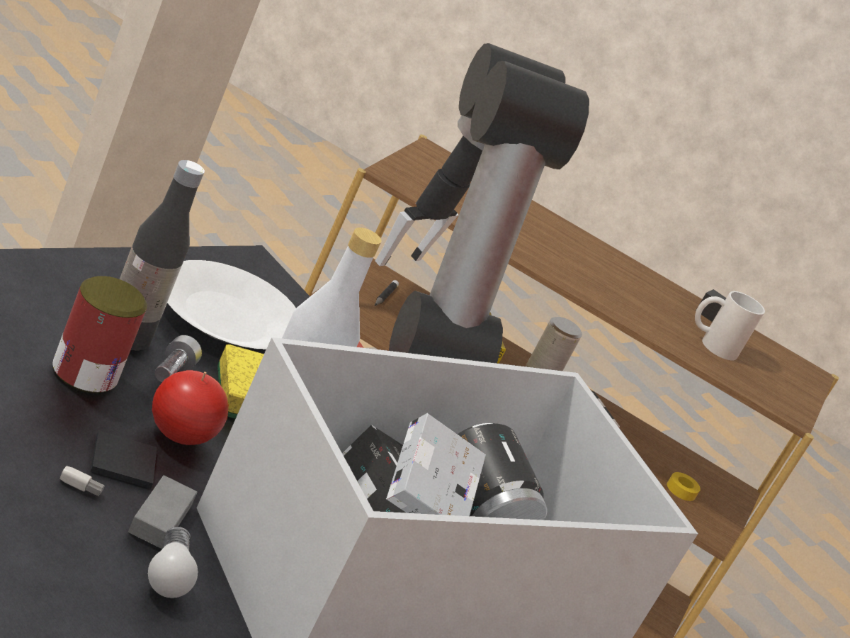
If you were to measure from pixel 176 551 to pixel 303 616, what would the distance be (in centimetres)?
14.8

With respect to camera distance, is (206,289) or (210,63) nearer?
(206,289)

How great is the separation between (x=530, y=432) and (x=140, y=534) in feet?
1.49

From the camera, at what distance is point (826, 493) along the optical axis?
4.42 m

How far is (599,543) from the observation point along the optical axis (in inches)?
59.91

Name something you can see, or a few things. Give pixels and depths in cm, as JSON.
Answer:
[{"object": "bulb", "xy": [173, 565], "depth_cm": 149.6}, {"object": "box", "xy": [162, 511], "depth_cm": 159.0}]

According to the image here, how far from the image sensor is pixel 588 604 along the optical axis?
1.57 m

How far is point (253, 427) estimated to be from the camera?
1.57 metres

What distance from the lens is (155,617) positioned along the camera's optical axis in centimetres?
149.0

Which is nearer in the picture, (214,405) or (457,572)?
(457,572)

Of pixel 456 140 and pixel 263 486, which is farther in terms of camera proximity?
pixel 456 140

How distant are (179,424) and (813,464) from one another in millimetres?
3162

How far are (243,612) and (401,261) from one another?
303.1 centimetres

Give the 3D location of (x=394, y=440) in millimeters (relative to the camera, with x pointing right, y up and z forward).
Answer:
(-32, -127, 1670)

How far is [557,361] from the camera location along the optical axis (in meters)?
2.98

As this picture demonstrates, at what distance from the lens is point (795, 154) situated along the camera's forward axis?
451.4cm

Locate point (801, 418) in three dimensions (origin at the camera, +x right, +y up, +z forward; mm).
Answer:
(629, -166, 2679)

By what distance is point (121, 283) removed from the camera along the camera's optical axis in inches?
68.69
